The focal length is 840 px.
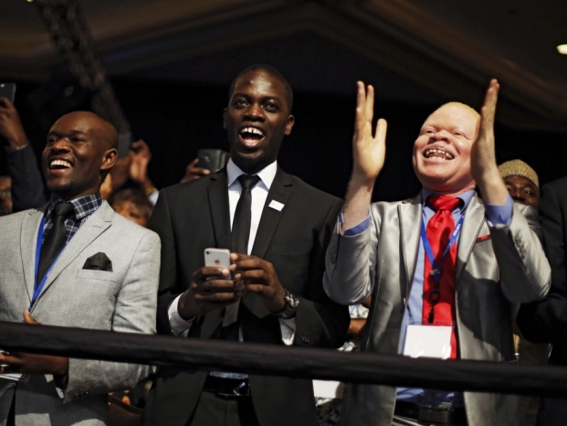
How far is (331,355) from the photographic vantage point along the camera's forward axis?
1488mm

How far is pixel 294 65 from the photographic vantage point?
7138 mm

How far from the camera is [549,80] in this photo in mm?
7310

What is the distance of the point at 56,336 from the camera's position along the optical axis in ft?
5.02

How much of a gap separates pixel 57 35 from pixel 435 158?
4.19m

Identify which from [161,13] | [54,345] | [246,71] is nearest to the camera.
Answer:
[54,345]

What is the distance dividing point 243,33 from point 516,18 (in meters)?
2.10

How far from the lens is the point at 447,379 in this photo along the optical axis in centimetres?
147

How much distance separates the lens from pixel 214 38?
677cm

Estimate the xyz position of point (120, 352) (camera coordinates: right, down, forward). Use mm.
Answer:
(-296, 252, 1515)

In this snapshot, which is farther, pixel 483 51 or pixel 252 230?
pixel 483 51

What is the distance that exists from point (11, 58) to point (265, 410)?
5966 millimetres

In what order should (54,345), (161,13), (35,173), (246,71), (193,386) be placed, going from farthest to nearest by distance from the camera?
1. (161,13)
2. (35,173)
3. (246,71)
4. (193,386)
5. (54,345)

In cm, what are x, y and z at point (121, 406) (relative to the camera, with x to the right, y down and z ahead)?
(-51, 61, 263)

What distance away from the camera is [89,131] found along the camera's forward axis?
8.02 ft

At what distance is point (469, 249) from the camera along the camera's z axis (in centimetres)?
206

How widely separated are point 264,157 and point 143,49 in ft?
16.0

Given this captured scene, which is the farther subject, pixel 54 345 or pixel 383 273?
pixel 383 273

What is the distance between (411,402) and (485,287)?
0.33m

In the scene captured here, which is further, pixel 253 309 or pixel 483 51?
pixel 483 51

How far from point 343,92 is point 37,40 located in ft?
8.78

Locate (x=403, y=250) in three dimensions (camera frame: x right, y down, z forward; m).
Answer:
(0.30, 0.09, 2.11)

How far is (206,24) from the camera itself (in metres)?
6.51
